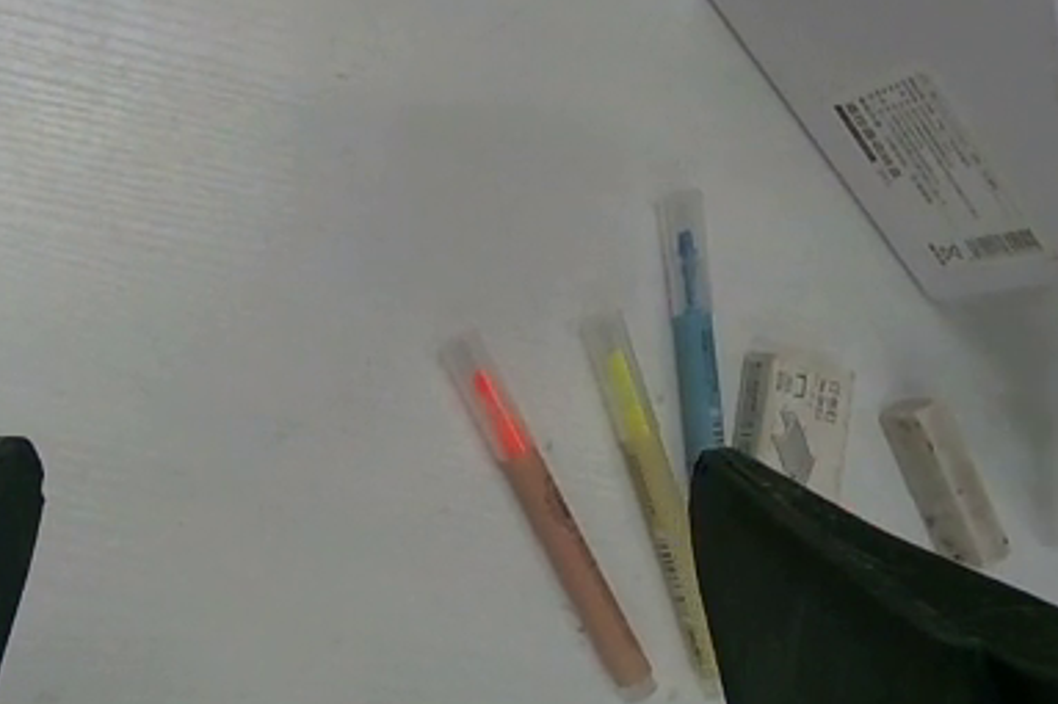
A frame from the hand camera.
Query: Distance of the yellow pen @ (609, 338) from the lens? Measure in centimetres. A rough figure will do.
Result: 33cm
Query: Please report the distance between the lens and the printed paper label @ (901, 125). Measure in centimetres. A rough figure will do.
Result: 31cm
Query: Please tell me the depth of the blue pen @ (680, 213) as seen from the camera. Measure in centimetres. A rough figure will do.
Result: 34cm
